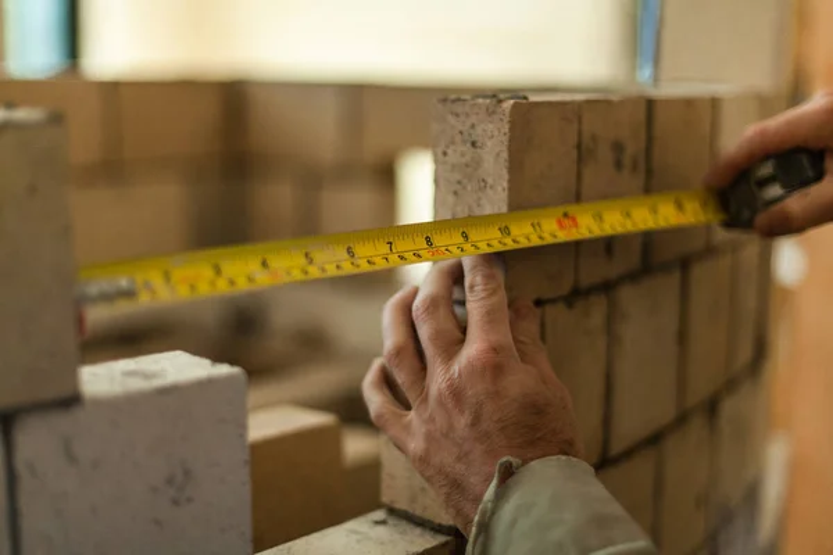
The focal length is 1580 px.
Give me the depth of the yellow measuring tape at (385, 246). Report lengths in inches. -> 38.3
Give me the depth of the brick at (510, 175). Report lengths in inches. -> 41.9
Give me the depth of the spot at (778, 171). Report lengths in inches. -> 47.2
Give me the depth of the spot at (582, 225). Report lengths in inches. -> 42.6
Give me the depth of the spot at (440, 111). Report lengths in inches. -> 43.3
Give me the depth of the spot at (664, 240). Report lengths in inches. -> 49.4
